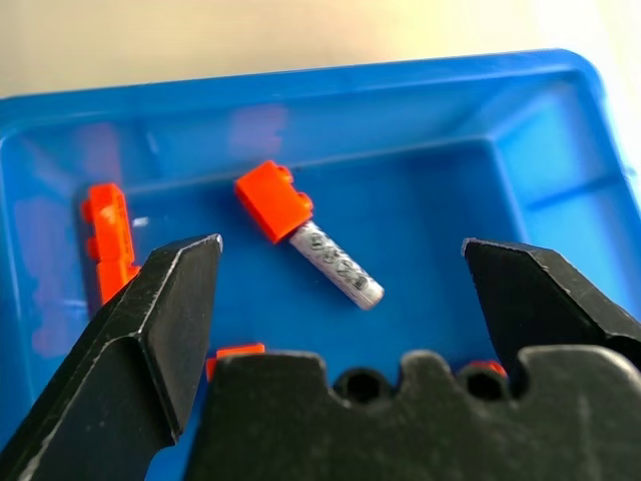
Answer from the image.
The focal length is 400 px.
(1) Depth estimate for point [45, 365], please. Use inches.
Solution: 4.8 inches
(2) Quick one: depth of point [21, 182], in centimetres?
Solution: 12.4 centimetres
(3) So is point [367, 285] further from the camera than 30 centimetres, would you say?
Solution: no
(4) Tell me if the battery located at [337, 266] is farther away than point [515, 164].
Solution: no
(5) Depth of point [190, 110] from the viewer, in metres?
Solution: 0.125 metres
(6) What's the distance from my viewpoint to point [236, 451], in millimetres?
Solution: 43 millimetres
